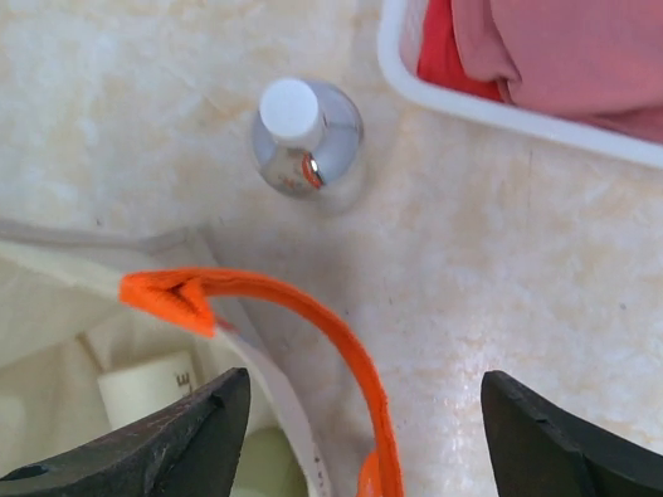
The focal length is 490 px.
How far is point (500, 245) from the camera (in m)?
0.418
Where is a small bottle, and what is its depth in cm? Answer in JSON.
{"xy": [307, 125], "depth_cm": 24.9}
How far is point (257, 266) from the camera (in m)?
0.421
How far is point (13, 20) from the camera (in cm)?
40.8
